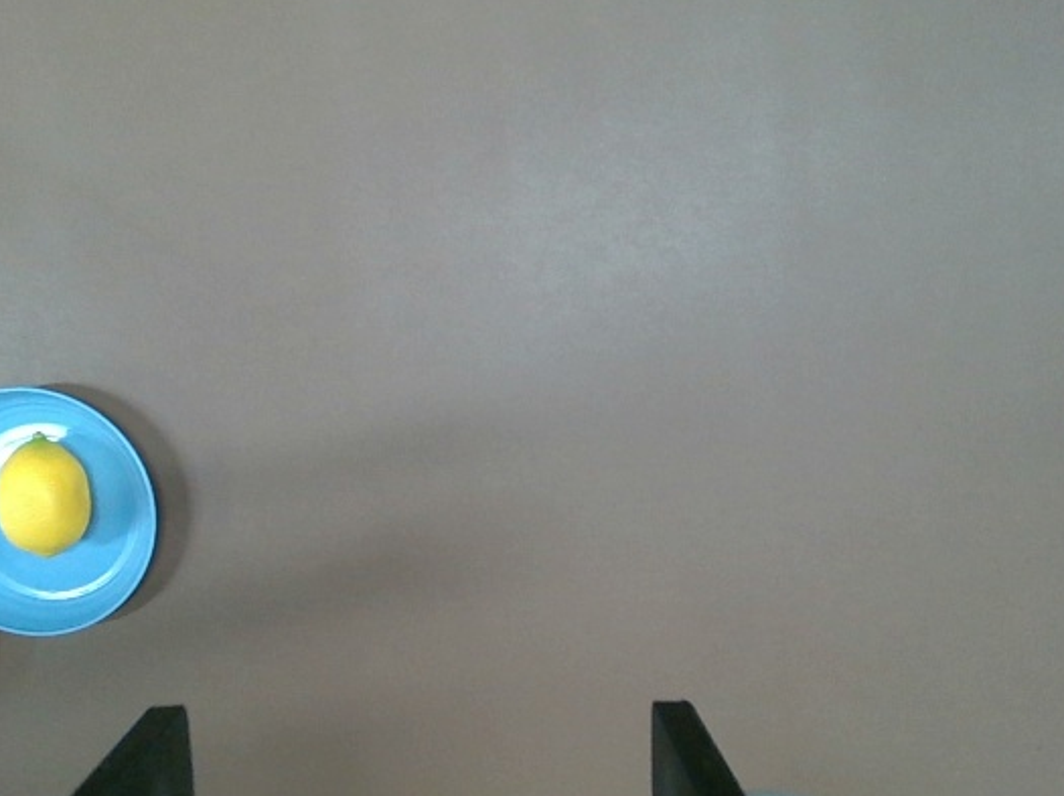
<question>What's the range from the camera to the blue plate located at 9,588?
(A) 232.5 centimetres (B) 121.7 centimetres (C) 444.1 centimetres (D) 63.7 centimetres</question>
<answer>D</answer>
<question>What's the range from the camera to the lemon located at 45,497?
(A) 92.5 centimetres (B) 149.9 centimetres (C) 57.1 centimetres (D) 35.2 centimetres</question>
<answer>C</answer>
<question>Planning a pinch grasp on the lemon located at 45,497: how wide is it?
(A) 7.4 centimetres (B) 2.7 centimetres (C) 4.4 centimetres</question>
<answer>A</answer>
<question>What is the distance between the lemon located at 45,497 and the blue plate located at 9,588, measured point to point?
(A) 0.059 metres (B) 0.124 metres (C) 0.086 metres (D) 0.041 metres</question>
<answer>B</answer>
